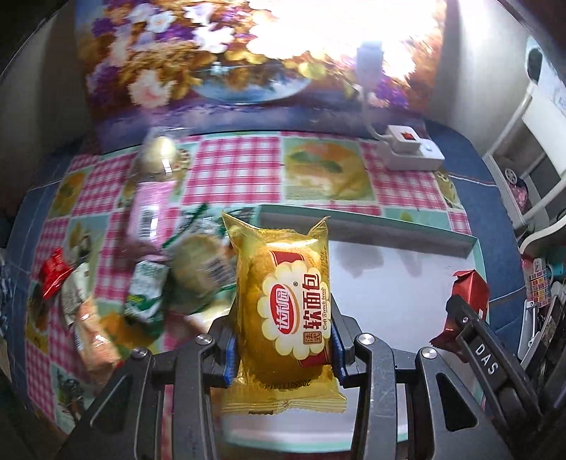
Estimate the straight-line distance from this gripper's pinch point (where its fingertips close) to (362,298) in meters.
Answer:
0.112

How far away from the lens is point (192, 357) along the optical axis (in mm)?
66

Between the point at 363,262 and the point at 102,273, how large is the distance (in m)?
0.323

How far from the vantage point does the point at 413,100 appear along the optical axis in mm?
237

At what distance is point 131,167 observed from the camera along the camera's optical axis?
10.97 inches

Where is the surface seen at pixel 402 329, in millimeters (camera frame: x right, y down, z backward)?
(126, 91, -190)

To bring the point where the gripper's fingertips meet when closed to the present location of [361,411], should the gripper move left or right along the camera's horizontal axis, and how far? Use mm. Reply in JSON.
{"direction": "right", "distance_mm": 24}

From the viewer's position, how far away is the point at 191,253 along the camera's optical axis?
0.566 ft

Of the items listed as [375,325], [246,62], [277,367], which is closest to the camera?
[277,367]

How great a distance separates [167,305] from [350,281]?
0.191 meters

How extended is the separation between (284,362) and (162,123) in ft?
1.212

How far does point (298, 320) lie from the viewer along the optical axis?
0.080 m

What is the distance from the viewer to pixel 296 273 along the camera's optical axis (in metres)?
0.087

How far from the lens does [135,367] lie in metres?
0.056

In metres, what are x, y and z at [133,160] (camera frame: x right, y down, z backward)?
(-0.252, -0.139, -0.285)

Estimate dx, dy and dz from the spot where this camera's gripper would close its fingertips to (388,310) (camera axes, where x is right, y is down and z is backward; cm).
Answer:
(11.1, 3.5, -6.8)

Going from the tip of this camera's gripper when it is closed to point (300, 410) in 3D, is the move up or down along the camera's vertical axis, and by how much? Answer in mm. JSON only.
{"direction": "down", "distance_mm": 123}

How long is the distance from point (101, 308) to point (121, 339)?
0.051 meters

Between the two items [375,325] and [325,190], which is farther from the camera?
[325,190]

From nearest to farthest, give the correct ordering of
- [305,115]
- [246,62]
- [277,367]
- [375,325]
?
[277,367] → [375,325] → [246,62] → [305,115]

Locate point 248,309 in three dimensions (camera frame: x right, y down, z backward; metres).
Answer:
(-0.013, 0.027, -0.084)

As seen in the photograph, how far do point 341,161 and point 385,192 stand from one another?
74mm

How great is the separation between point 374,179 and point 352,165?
3.7 cm

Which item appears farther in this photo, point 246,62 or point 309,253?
point 246,62

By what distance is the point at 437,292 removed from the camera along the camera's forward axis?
0.205 meters

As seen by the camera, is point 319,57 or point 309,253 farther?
point 319,57

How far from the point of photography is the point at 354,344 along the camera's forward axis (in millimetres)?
76
